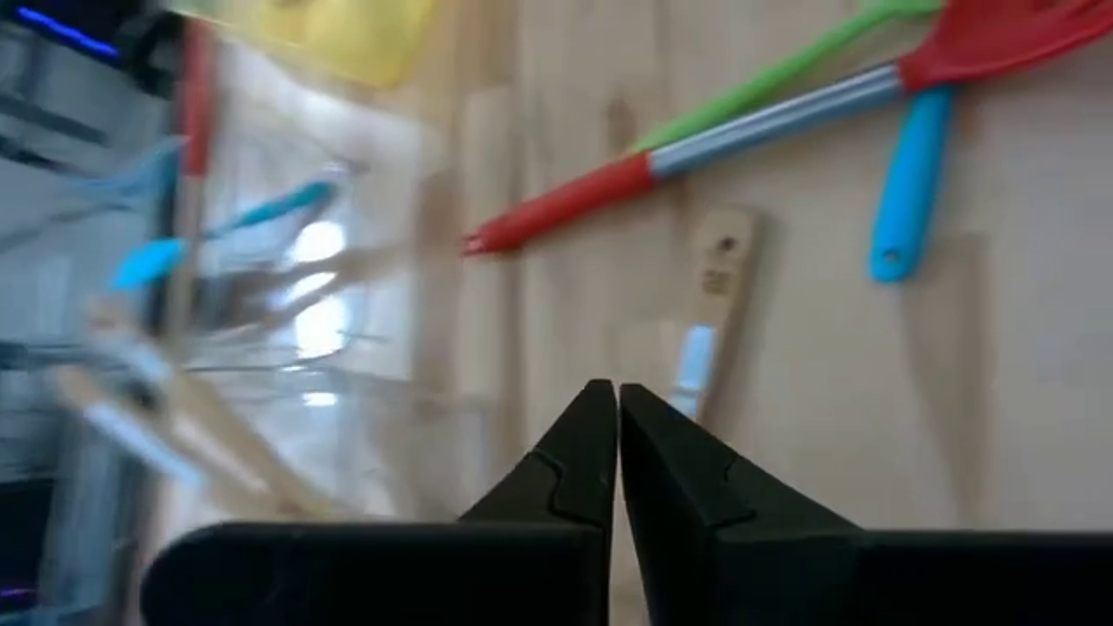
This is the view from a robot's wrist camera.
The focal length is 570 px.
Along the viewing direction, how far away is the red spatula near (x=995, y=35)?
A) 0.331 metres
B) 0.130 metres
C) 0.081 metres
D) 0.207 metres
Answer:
D) 0.207 metres
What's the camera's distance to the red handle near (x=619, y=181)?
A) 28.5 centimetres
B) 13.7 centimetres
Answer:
A) 28.5 centimetres
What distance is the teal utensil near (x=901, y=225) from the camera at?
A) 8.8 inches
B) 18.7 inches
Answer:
A) 8.8 inches
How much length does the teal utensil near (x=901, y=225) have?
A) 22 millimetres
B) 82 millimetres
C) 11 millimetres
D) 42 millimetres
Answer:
B) 82 millimetres
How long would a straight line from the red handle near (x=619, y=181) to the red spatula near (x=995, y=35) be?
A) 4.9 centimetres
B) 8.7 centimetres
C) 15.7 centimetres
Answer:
C) 15.7 centimetres
